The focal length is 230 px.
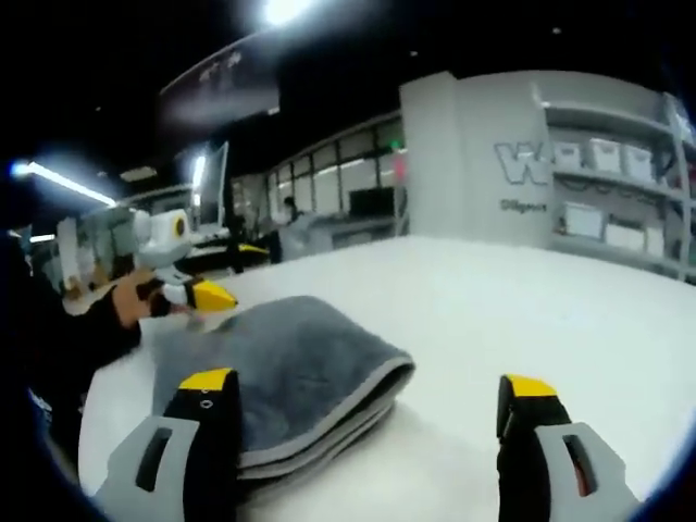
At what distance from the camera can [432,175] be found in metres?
2.449

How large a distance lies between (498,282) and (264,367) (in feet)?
1.463

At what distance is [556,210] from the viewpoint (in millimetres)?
1672

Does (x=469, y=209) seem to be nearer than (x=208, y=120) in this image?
No

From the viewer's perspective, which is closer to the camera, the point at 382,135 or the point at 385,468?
the point at 385,468

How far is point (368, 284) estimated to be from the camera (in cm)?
46.5

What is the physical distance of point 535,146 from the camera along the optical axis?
5.375 feet

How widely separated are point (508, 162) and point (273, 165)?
17.746 ft

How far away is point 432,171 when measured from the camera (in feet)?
7.984

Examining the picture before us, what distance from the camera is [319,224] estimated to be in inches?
91.61

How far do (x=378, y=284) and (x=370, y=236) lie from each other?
6.992 ft

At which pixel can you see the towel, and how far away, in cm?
(287, 359), 14.5 cm

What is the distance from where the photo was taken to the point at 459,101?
201.8 cm

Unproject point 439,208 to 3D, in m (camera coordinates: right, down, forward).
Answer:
(0.895, -0.740, 2.523)

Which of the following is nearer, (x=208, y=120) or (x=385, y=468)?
(x=385, y=468)

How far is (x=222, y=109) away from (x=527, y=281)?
2.964 feet

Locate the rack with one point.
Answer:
(610, 185)

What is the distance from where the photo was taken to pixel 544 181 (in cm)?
169.7

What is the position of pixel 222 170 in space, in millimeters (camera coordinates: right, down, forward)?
(-368, -266, 479)
